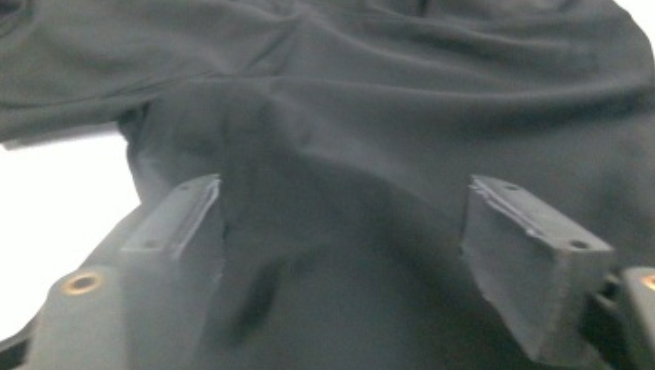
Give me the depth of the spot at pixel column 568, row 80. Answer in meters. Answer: 0.196
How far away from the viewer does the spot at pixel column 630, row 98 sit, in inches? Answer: 7.3
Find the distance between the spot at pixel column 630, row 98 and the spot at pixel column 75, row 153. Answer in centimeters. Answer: 26.3
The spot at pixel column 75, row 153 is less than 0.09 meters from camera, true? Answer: no
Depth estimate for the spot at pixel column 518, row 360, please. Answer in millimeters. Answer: 108
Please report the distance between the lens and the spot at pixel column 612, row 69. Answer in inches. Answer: 7.9
